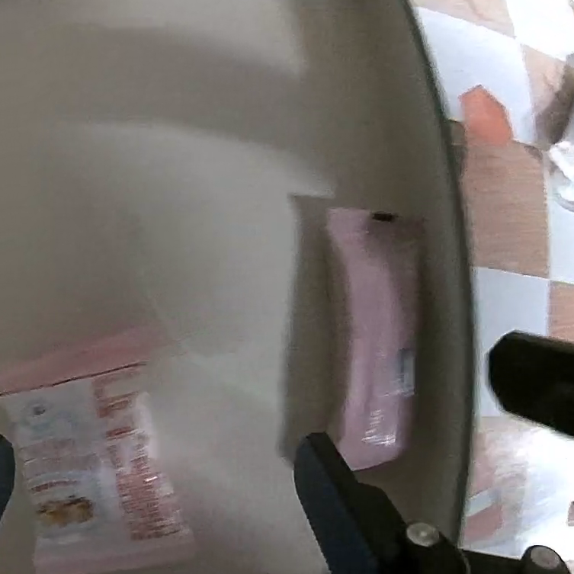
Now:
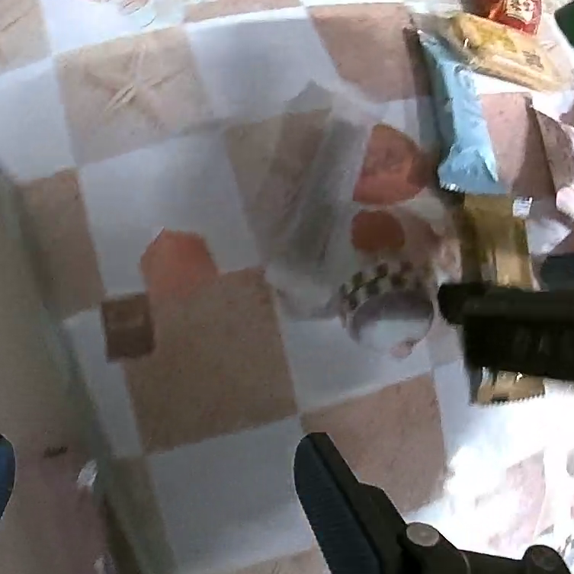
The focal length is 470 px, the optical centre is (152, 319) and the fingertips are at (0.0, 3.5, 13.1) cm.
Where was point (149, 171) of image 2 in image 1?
[469, 39]
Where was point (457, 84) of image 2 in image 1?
out of view
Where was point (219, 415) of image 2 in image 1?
[501, 251]
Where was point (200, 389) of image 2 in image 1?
[493, 222]
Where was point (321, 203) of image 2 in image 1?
out of view
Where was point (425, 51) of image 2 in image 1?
out of view
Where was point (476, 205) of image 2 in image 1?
out of view
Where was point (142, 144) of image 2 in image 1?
[464, 18]
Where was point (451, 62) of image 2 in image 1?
out of view
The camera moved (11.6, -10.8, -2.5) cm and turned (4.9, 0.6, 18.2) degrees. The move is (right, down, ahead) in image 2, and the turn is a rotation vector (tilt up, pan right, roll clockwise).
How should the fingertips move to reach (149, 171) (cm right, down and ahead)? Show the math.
Same point in image 1: (469, 39)
Lens distortion: too large to triangulate
Depth by eye ≈ 21.3 cm
Right of the camera ≈ -0.1 cm
Down from the camera ≈ -6.9 cm
Offset = (right, down, depth) - fingertips = (-0.1, -6.9, 21.3) - (0.0, 3.5, 13.1) = (-0.1, -10.4, 8.2) cm
Is that point where the fingertips would close? no
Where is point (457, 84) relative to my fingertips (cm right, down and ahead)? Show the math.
Same point in image 1: out of view, so can't triangulate
Depth by eye ≈ 19.0 cm
Right of the camera ≈ 16.4 cm
Down from the camera ≈ -12.7 cm
Offset = (right, down, depth) - fingertips = (16.4, -12.7, 19.0) - (0.0, 3.5, 13.1) = (16.4, -16.2, 5.9) cm
Is that point where the fingertips would close? no
